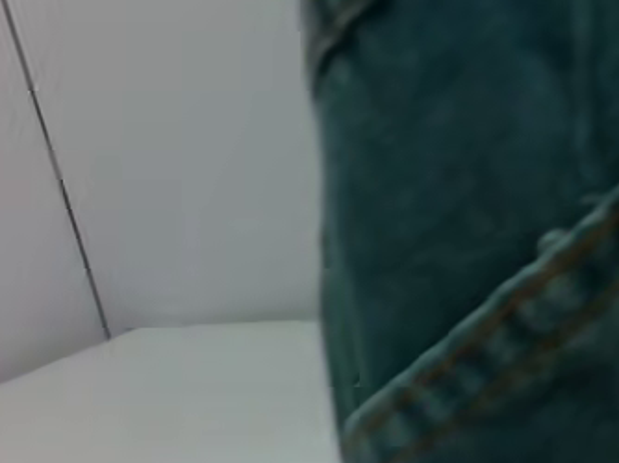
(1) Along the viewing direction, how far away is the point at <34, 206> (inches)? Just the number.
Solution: 43.4
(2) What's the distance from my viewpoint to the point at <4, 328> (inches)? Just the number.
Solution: 42.1
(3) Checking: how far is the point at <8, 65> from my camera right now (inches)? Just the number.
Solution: 42.9
